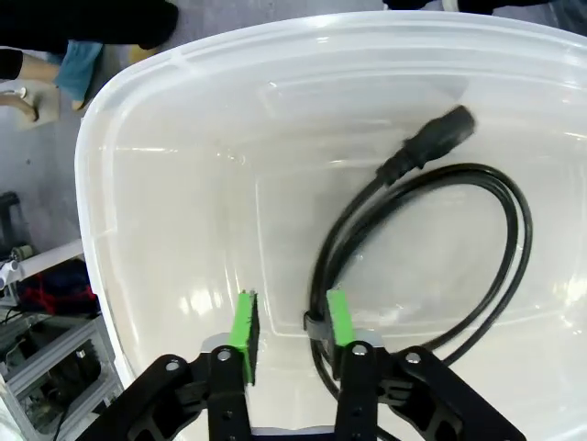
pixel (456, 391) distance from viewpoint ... 0.081 m.
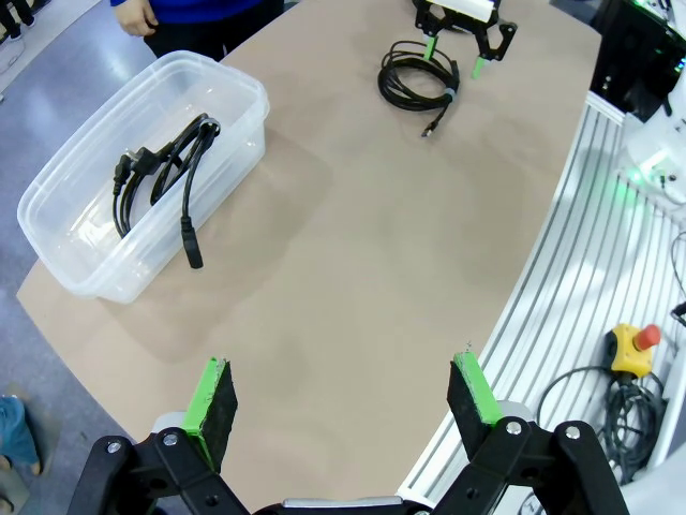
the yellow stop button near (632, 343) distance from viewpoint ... 0.511 m.
